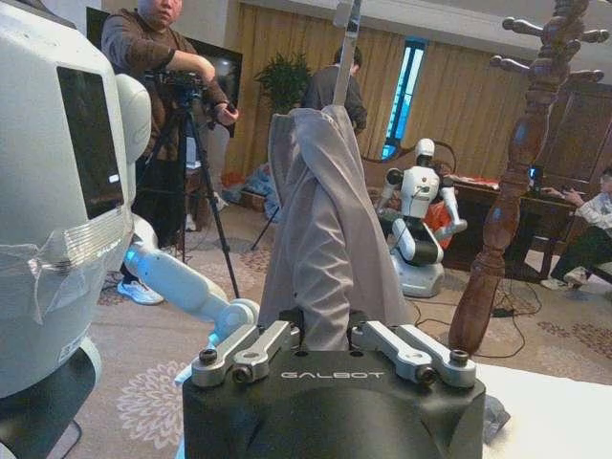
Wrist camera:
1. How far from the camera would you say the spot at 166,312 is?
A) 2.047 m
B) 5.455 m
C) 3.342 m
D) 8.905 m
A
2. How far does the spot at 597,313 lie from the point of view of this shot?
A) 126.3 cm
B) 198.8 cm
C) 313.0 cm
C
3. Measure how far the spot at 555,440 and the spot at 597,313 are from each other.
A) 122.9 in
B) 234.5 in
A
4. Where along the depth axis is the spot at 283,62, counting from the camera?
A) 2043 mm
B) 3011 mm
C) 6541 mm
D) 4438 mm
D
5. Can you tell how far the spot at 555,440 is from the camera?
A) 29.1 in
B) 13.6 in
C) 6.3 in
A
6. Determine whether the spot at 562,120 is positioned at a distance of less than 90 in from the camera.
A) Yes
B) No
B
